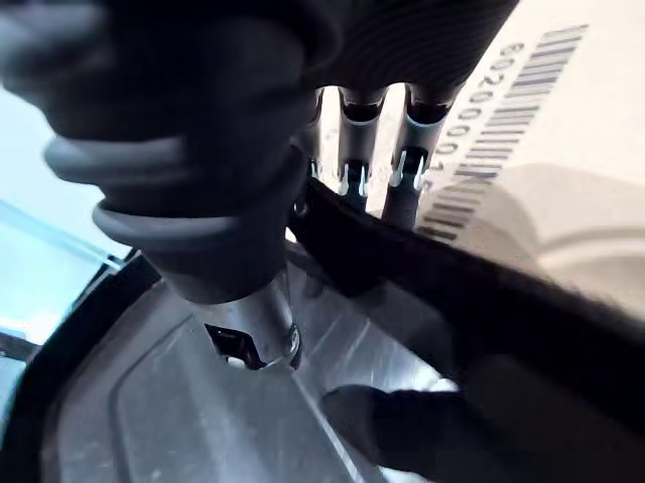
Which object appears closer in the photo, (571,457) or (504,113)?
(571,457)

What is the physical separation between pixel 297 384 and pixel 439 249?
0.299 feet

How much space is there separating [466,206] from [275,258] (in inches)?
3.78

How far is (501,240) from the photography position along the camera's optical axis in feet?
0.371

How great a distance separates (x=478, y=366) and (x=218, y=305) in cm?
7.4

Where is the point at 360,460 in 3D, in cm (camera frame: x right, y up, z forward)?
(1.6, -7.3, 10.7)

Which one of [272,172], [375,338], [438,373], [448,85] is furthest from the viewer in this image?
[375,338]

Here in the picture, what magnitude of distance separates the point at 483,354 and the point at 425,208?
2.91 inches

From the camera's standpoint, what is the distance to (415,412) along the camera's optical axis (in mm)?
97

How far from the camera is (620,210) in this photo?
93 millimetres

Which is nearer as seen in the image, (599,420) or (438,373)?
(599,420)

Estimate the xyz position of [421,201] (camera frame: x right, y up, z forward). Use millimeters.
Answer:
(50, 24, 144)

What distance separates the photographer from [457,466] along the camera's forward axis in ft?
0.270

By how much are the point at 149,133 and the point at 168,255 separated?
23mm

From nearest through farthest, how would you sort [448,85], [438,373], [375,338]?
[448,85], [438,373], [375,338]

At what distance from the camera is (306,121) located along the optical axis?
59 mm

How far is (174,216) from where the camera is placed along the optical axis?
56 mm

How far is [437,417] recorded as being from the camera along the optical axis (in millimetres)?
92

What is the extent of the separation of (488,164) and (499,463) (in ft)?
0.359

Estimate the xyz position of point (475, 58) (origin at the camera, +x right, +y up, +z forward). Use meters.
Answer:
(0.038, 0.046, 0.073)

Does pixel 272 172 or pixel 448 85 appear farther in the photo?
pixel 448 85

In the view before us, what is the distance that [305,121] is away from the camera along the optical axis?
5.8 cm

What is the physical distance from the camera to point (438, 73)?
0.241 ft
